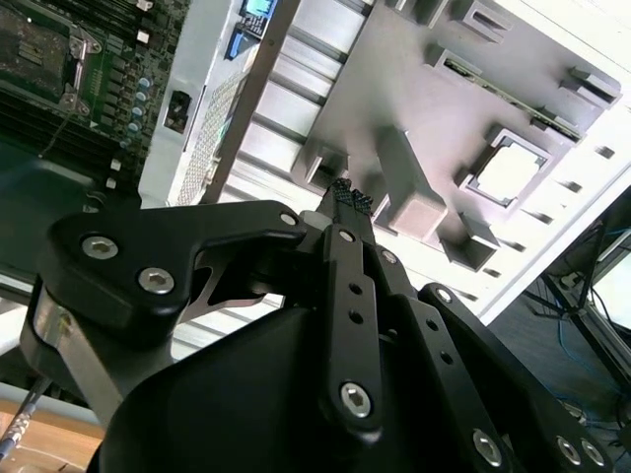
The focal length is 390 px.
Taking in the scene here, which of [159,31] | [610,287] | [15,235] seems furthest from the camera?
[610,287]

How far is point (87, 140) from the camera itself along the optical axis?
0.35 metres

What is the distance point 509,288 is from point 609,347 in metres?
0.97

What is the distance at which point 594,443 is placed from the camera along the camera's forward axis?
0.270 feet

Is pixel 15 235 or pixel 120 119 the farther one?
pixel 120 119

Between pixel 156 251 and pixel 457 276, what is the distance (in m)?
0.41

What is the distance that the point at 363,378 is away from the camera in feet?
0.22

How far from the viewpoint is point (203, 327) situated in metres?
0.50

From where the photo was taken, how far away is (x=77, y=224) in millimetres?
76

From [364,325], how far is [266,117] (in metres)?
0.30

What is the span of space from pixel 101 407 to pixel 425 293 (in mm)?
87

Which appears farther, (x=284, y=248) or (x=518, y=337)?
(x=518, y=337)

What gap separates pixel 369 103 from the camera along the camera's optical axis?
0.34 meters

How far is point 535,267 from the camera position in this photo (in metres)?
0.43

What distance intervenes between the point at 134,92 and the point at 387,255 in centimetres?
29.3

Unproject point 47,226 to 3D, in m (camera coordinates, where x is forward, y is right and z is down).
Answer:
(0.297, -0.204, -0.007)

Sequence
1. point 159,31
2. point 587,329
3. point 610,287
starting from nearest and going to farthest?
point 159,31, point 587,329, point 610,287

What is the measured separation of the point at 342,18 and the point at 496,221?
0.24 m

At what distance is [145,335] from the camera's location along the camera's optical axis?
0.07 meters

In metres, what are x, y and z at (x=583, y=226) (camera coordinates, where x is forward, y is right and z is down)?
(0.402, 0.280, -0.009)

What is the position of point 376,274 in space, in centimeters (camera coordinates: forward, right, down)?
(11.7, 1.9, 1.2)

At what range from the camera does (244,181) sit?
0.39 metres
